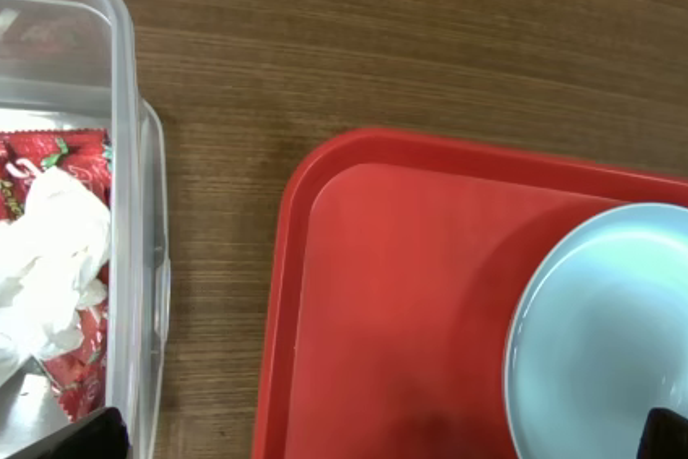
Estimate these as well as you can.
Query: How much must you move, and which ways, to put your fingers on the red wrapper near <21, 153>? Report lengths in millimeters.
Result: Left: 150 mm / up: 14 mm / forward: 139 mm
